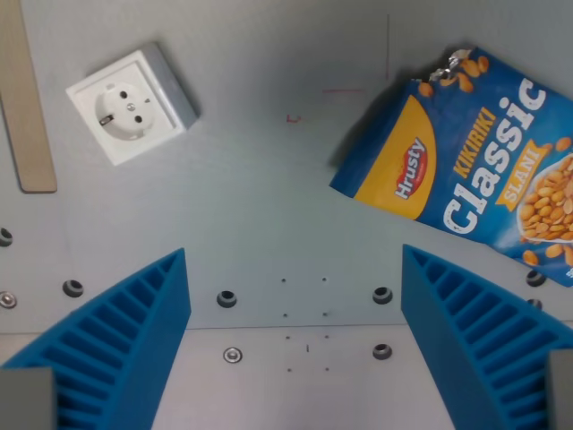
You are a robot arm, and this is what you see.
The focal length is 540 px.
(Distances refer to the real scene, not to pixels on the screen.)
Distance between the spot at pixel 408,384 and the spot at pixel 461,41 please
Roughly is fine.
31 cm
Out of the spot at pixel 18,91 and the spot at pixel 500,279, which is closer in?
The spot at pixel 18,91
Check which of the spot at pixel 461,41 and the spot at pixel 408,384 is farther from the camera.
The spot at pixel 408,384
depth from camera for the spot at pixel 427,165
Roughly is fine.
40 cm
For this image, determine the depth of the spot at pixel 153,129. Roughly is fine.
38 cm
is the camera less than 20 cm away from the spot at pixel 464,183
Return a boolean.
False
